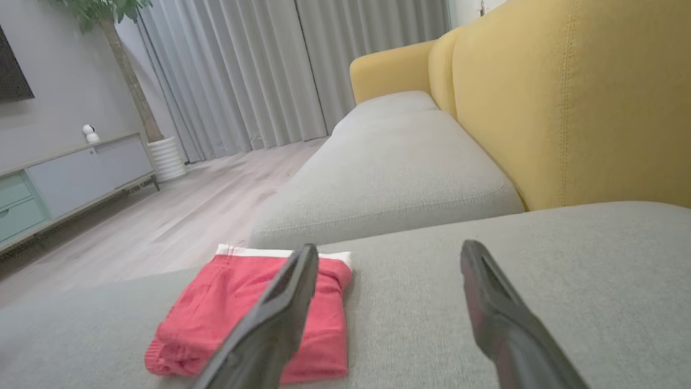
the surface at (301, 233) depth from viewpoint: 2.3 ft
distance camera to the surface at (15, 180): 6.9 ft
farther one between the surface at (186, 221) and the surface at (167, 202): The surface at (167, 202)
